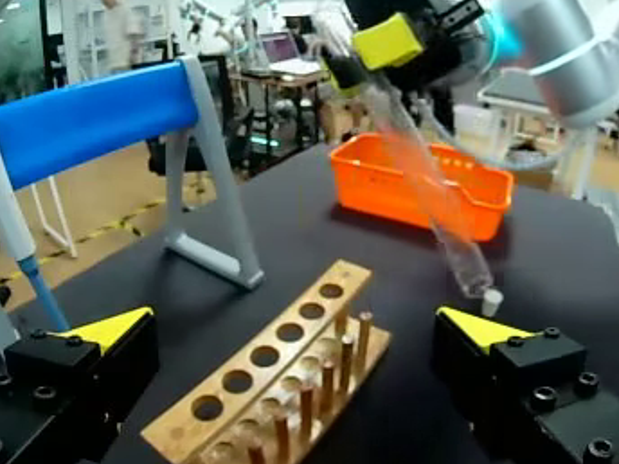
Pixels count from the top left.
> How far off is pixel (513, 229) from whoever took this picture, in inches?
22.4
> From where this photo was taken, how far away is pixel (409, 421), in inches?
12.0
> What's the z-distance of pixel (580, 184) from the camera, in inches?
59.3
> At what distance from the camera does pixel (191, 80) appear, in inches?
14.3
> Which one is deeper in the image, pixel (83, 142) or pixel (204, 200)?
pixel (204, 200)
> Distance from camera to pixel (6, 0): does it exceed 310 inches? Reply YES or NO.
NO
